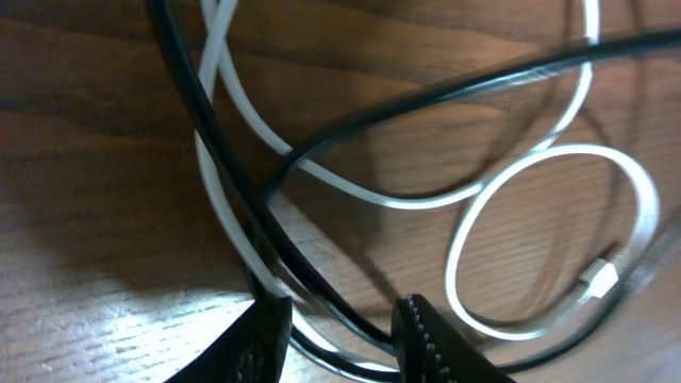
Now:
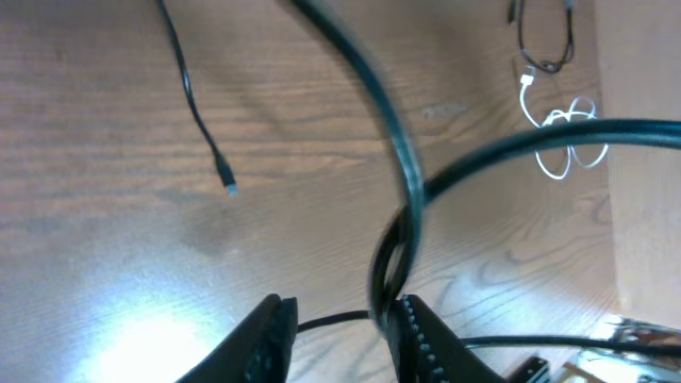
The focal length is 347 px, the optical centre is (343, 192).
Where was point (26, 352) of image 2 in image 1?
out of view
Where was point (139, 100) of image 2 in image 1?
out of view
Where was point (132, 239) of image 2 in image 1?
out of view
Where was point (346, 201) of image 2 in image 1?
[402, 234]
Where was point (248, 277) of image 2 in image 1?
out of view
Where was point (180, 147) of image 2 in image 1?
out of view
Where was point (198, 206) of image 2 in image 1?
out of view
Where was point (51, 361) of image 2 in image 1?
out of view
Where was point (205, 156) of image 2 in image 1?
out of view
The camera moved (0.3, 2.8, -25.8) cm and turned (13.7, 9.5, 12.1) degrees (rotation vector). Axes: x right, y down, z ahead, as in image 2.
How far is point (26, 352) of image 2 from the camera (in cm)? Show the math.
In image 1: out of view, so can't triangulate
Depth by eye ≈ 22.9 cm
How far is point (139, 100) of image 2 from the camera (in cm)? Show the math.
In image 1: out of view, so can't triangulate
Depth by eye ≈ 26.2 cm
